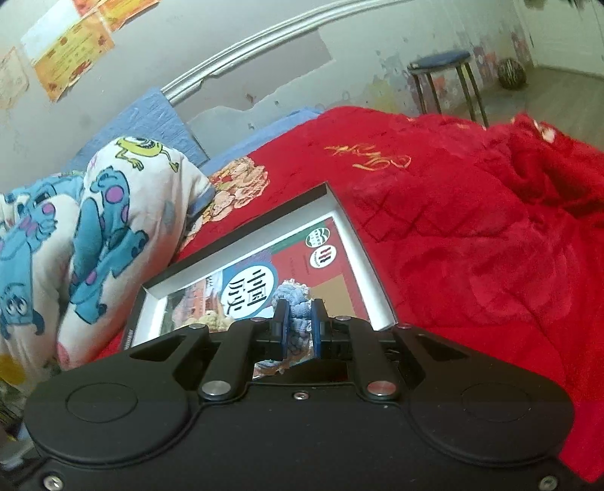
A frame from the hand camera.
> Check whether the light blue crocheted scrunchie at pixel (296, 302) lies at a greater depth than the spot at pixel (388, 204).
No
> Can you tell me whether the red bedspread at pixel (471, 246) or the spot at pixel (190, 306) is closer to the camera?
red bedspread at pixel (471, 246)
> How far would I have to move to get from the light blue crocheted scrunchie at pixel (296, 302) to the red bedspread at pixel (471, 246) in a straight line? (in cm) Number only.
15.9
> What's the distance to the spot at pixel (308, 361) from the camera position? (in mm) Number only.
151
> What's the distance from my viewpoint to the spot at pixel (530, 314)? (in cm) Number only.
13.7
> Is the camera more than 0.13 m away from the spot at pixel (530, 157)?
Yes
